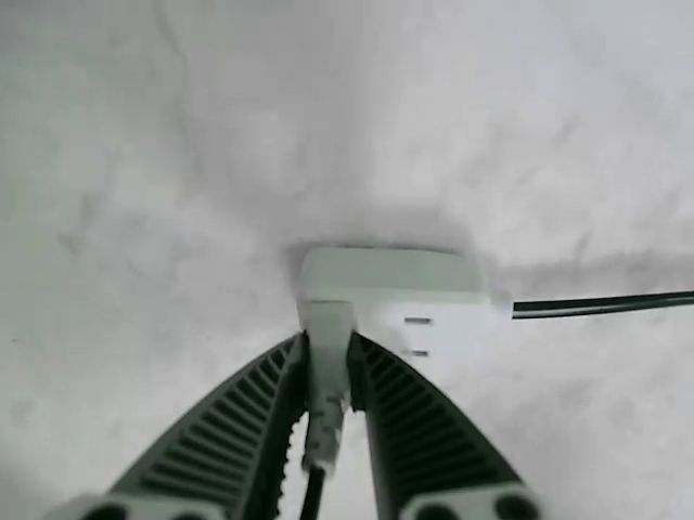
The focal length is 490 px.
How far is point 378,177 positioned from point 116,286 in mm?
83

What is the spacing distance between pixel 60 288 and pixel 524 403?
145mm

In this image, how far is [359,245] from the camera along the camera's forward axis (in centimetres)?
12.9

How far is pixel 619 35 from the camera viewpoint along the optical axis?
9.6cm

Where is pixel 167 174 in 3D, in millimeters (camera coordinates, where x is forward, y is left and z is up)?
(123, 42, 20)

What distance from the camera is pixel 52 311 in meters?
0.153

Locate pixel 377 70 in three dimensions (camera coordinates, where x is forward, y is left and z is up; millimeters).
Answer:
(105, -9, 39)

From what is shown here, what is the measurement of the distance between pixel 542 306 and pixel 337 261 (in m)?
0.057

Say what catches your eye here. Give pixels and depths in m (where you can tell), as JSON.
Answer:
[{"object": "black cable", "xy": [607, 306]}, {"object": "white plug", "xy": [328, 323], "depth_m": 0.123}]

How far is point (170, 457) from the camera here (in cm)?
8.8

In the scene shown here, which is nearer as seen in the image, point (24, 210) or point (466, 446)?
point (466, 446)

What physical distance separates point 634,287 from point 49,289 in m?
0.164

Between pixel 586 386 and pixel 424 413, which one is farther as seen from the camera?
pixel 586 386

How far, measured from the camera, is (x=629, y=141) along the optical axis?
106 millimetres

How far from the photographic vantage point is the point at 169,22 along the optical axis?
0.104m

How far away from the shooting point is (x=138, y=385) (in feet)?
0.545

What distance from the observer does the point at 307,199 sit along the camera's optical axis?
0.123 metres

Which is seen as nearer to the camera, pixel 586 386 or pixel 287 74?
pixel 287 74
